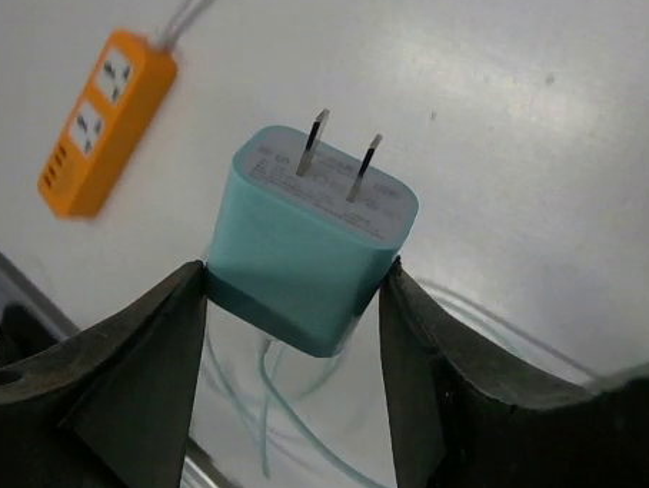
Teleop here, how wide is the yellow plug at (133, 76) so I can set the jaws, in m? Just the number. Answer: 0.056
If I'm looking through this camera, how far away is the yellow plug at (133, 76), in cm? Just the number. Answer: 40.9
